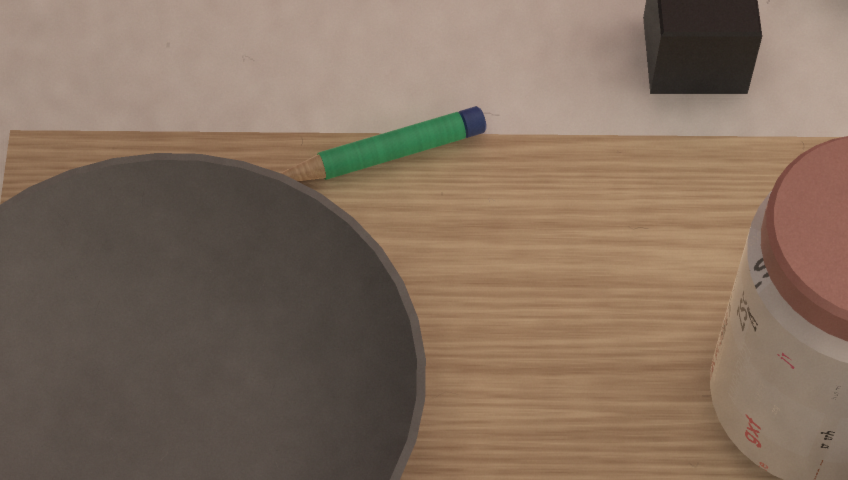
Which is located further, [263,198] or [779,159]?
[779,159]

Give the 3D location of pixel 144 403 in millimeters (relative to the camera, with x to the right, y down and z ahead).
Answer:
(-98, 57, 695)

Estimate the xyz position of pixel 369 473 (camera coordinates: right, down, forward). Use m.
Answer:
(-0.018, 0.078, 0.658)

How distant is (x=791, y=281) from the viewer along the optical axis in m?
0.60

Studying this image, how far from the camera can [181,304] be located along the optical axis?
0.72m

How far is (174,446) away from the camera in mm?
686

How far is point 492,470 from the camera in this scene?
0.69 metres

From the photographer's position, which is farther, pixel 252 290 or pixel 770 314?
pixel 252 290

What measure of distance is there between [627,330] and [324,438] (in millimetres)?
119

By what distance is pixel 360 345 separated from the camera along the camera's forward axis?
69.1 cm

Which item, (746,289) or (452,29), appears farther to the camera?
(452,29)

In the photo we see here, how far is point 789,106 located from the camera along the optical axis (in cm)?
77.5

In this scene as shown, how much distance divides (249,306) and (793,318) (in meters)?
0.20

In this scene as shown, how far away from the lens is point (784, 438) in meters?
0.66

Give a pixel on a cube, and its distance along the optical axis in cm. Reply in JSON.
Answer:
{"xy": [701, 45], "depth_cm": 75.1}

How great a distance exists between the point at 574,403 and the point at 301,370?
0.319 ft

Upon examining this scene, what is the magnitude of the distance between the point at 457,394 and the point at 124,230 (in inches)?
5.26

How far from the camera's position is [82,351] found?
0.70 m
